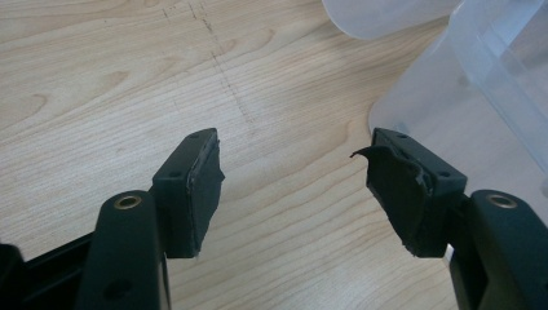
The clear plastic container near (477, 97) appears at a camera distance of five inches.
